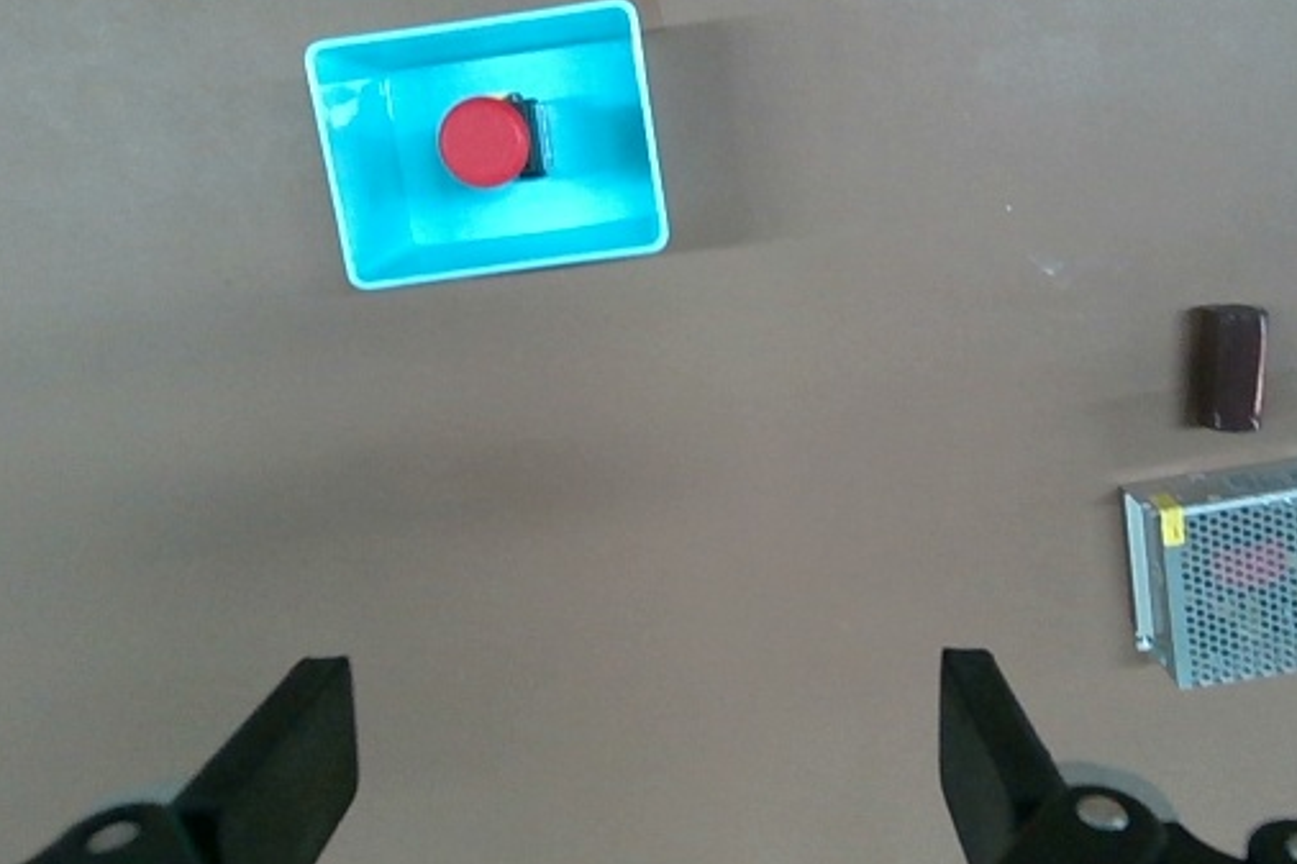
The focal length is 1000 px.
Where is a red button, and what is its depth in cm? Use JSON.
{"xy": [483, 134], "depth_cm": 41.7}
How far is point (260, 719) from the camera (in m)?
0.129
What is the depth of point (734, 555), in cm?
53.5
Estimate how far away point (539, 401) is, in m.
0.522
